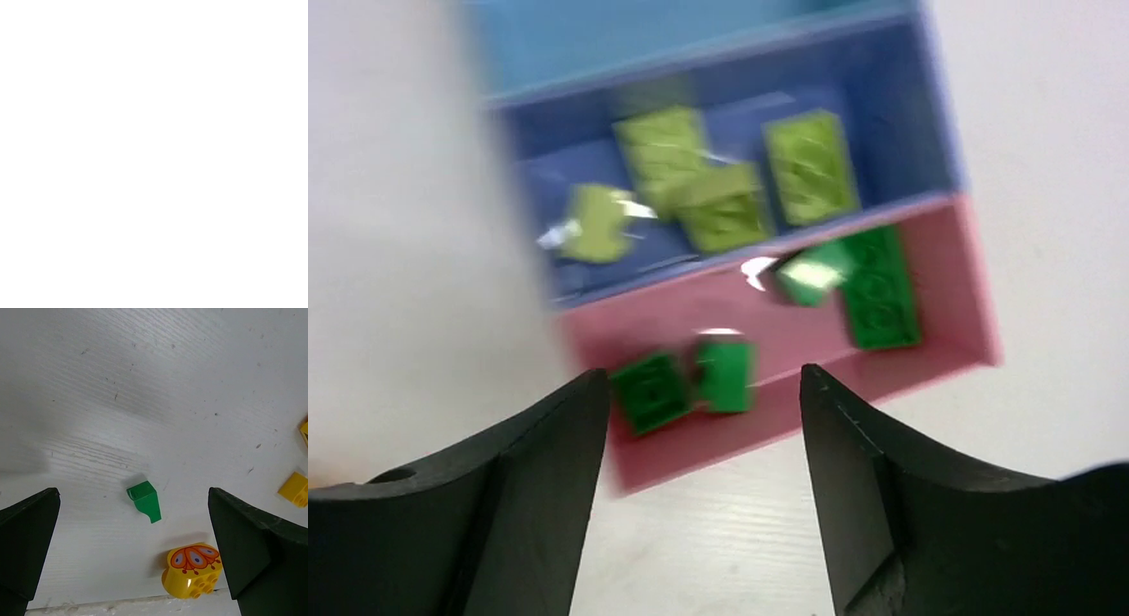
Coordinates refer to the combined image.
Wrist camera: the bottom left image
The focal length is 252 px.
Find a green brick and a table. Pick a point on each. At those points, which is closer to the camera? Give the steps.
Green brick: pixel (144, 500), depth ≈ 19.0 cm
Table: pixel (127, 385), depth ≈ 15.6 cm
Compare the depths: 15.6 < 19.0
Closer: table
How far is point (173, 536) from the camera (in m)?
0.252
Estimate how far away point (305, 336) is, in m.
0.197
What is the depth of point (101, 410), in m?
0.157
